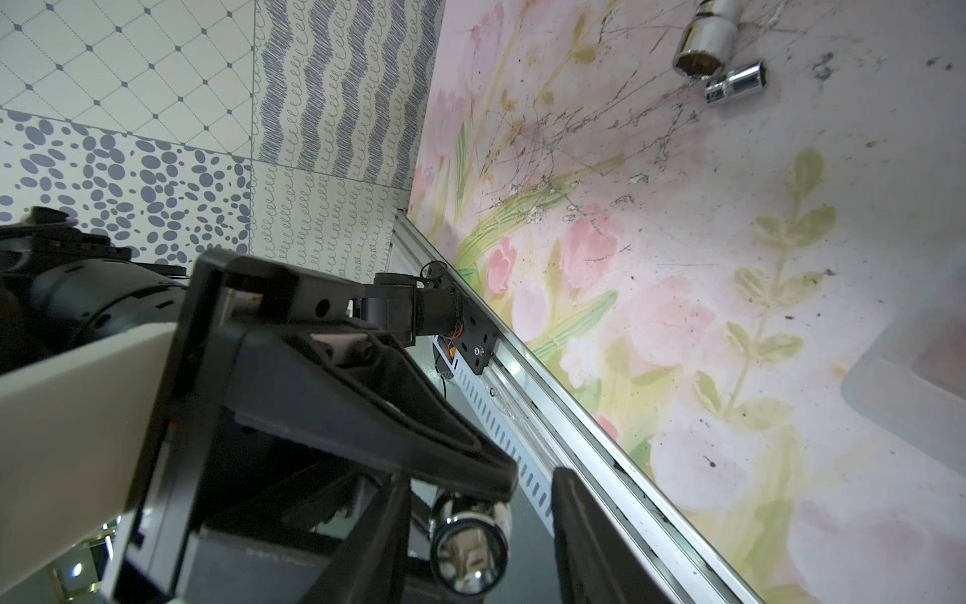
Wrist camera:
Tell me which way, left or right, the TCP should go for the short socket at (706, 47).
right
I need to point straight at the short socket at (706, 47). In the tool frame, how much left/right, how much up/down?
right 13.9 cm; up 12.2 cm
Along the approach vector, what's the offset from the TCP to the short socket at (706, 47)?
18.9 cm
